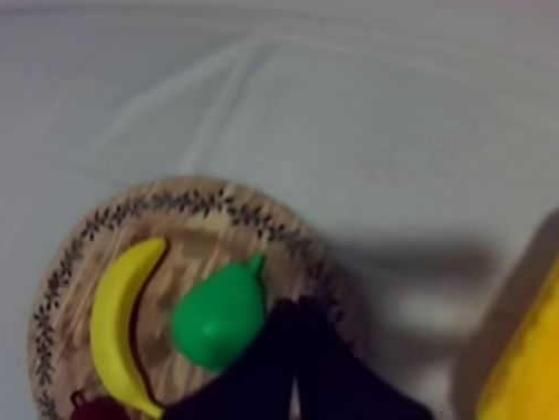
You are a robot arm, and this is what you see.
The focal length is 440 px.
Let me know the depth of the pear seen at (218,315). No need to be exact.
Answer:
roughly 29 cm
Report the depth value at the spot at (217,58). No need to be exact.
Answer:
roughly 42 cm
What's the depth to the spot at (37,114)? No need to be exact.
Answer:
roughly 45 cm
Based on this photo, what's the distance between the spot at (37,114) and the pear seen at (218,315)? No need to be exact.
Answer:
roughly 35 cm
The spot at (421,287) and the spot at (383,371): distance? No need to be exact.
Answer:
roughly 7 cm
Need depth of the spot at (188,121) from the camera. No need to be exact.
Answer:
roughly 40 cm
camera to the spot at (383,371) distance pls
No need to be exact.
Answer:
roughly 30 cm
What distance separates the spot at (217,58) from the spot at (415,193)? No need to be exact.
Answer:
roughly 24 cm
